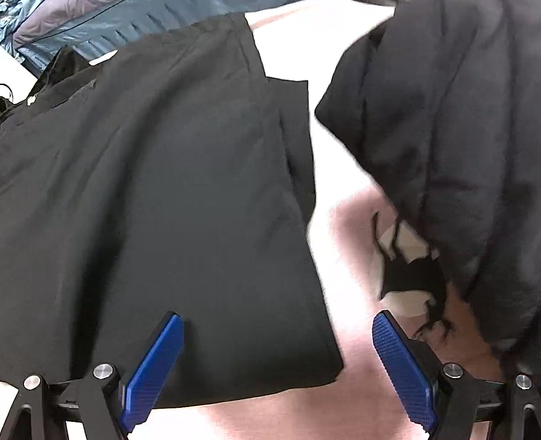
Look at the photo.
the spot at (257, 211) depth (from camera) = 0.176m
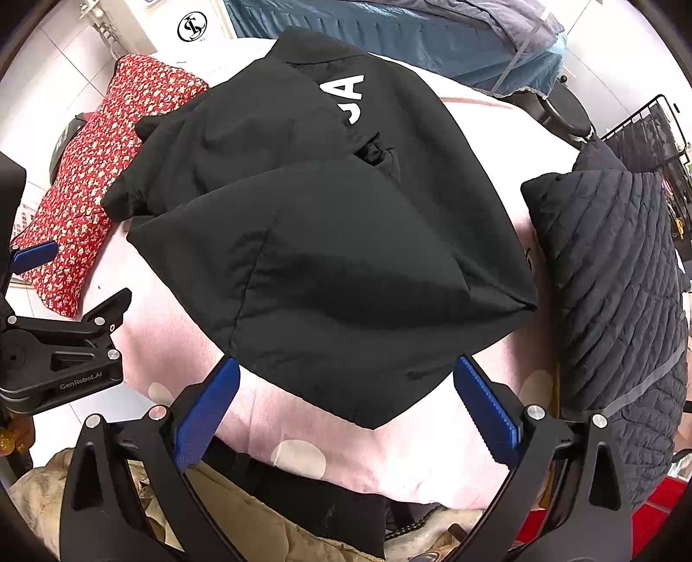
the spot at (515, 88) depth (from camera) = 0.593m
